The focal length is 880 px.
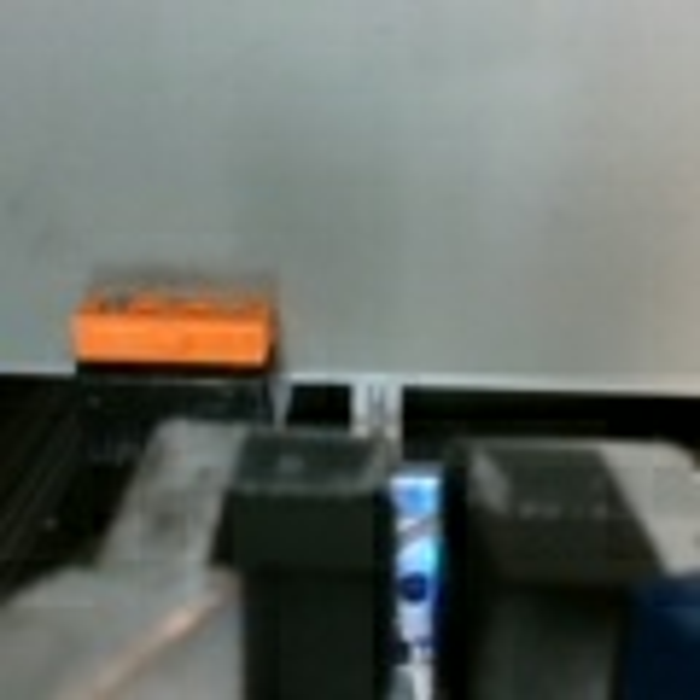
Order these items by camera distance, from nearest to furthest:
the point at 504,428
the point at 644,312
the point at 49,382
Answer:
the point at 644,312 → the point at 504,428 → the point at 49,382

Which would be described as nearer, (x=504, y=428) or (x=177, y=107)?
(x=177, y=107)

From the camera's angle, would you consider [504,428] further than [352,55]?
Yes

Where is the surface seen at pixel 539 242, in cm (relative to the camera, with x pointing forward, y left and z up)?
(25.8, -4.7, 4.0)

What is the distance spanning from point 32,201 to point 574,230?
0.16 m

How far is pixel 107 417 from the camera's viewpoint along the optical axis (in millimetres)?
272

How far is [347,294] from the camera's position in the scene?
0.27m

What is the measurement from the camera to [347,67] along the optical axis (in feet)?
0.78

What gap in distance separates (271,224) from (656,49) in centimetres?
11.5

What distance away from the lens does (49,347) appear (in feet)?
0.92

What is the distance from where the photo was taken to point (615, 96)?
240 mm

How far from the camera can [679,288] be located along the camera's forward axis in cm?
26.3

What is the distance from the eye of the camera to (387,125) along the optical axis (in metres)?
0.24

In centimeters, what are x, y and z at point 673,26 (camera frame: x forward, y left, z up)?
(23.2, -7.6, 9.1)

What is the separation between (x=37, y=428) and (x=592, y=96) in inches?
27.61

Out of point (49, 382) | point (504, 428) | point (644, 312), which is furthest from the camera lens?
point (49, 382)

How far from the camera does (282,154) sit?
0.25 metres

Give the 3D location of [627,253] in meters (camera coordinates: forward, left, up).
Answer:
(0.259, -0.072, 0.036)

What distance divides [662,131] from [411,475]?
8.91 inches

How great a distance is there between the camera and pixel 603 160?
0.811 ft

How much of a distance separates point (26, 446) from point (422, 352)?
2.122ft

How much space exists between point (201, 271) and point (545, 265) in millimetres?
103

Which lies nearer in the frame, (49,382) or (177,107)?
(177,107)
